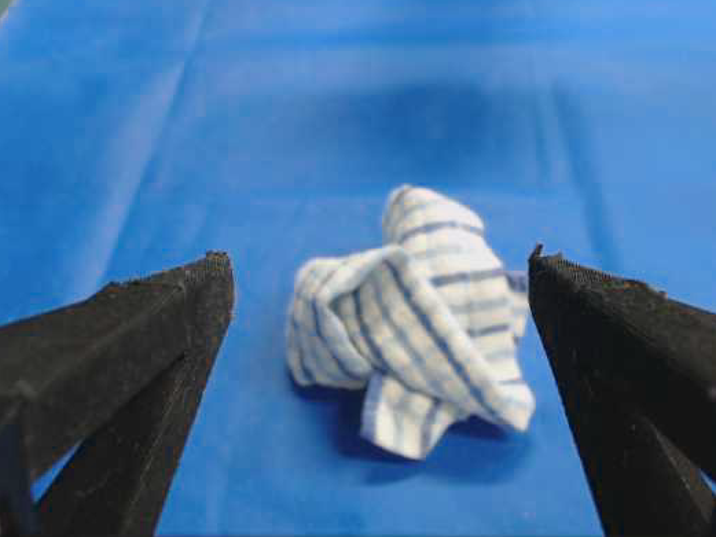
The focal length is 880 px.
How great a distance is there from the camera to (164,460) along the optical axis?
0.438ft

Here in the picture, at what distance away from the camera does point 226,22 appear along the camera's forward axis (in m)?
0.708

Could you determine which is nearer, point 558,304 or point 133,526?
point 133,526

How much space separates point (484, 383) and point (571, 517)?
2.75 inches

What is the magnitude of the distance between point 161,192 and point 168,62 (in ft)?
0.528

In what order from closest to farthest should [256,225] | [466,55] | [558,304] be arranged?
[558,304] < [256,225] < [466,55]

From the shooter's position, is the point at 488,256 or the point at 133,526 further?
the point at 488,256

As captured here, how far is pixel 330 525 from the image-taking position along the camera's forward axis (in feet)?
1.253

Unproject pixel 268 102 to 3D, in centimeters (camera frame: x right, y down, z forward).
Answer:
(-6.4, -11.8, 62.0)

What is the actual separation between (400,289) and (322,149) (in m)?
0.219

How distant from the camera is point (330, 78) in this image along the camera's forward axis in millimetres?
636

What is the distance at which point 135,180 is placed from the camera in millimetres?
564

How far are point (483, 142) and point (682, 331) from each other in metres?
0.465

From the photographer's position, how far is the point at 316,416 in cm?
42.3

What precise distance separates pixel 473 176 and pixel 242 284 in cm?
16.1

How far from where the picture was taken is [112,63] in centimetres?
67.1

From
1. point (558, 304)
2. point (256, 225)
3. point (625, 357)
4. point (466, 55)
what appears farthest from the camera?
point (466, 55)

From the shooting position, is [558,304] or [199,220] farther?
[199,220]

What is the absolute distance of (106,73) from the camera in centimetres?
66.1

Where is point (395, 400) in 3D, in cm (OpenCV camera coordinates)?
(1.6, 5.7, 38.1)

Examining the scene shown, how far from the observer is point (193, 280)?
0.141 metres

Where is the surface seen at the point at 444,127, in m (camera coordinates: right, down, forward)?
(0.058, -0.095, 0.583)

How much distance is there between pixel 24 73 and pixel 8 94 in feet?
0.095
